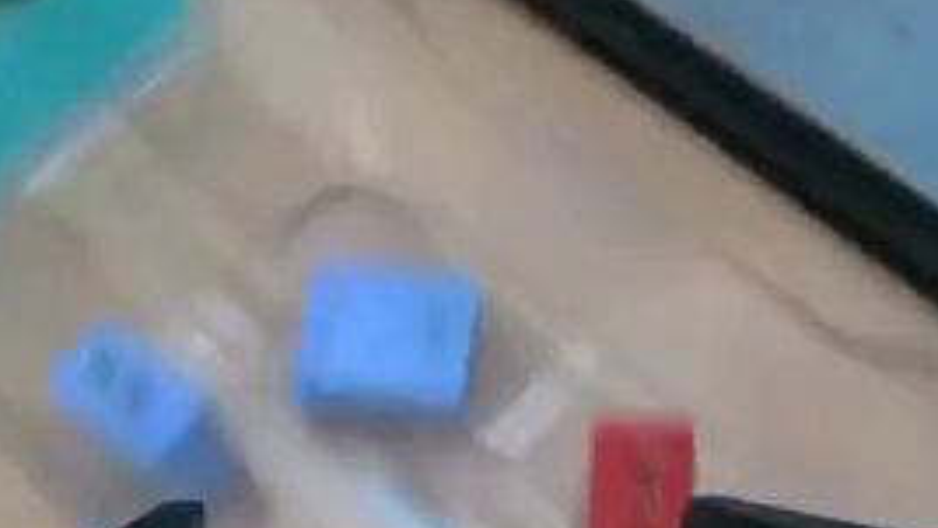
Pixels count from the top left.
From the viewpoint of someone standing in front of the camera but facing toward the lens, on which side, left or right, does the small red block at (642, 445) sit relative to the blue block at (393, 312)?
Left
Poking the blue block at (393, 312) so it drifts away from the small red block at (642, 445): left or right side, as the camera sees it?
Right
